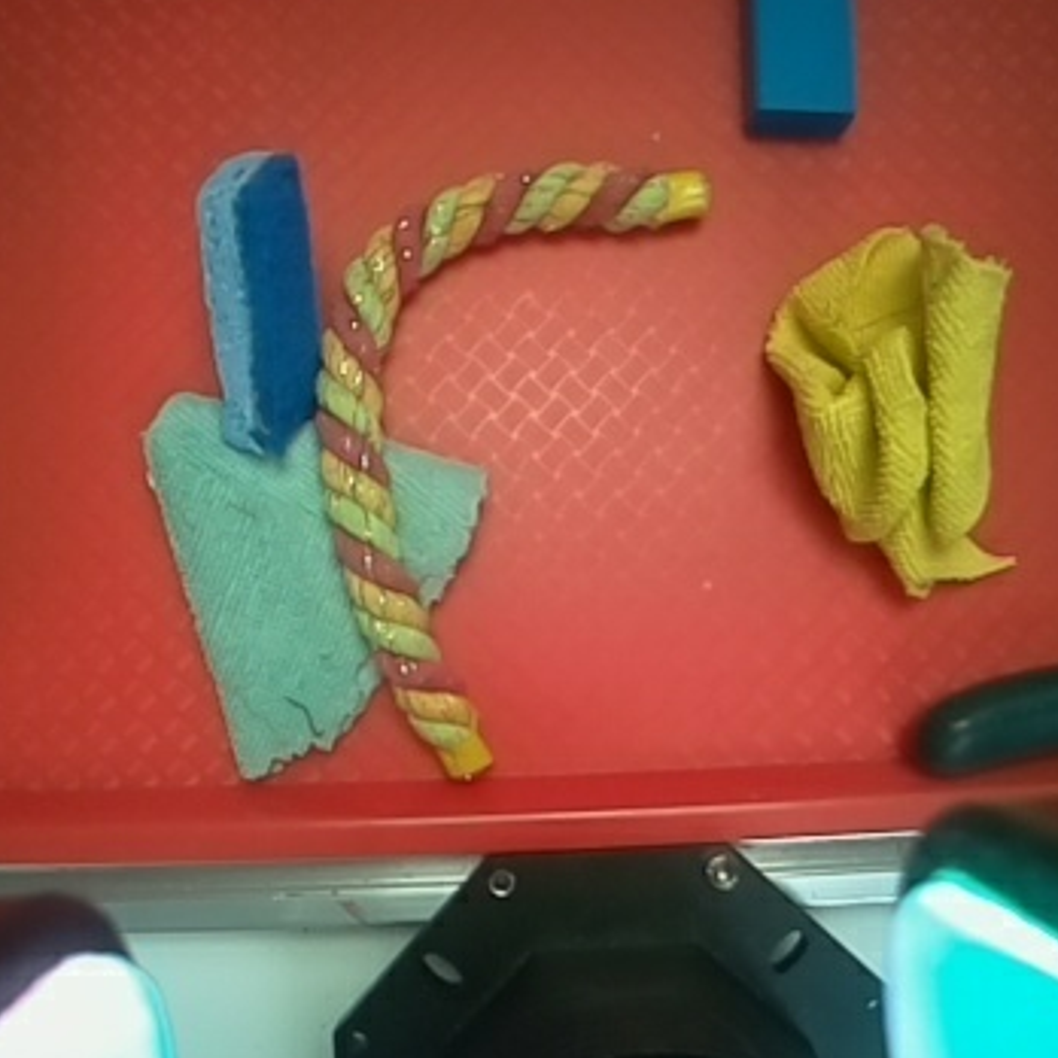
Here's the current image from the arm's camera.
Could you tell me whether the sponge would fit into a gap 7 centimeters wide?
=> yep
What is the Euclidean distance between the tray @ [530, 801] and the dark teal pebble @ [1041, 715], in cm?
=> around 14.2 centimeters
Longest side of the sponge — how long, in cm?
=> around 7.6 centimeters
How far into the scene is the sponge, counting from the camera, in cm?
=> around 25.2 centimeters
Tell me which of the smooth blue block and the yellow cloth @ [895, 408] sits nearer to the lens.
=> the yellow cloth
